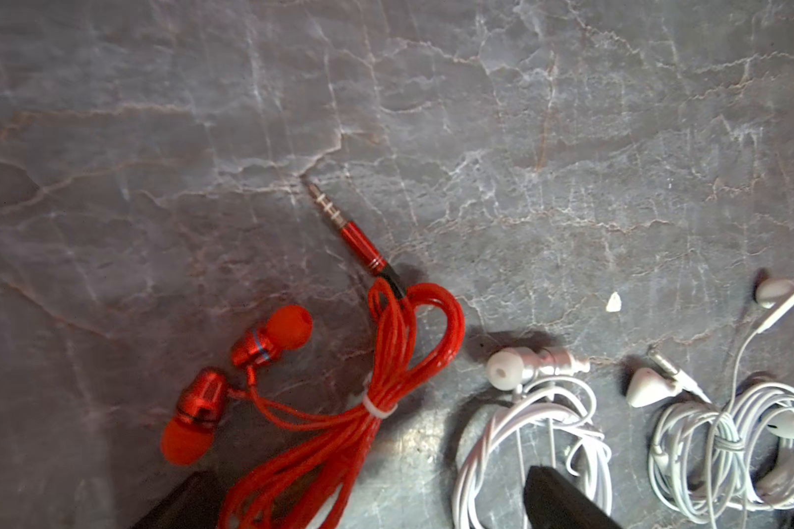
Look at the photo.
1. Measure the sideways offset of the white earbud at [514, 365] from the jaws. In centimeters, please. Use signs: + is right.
4.8
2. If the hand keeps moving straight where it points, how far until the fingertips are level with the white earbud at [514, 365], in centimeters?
2.9
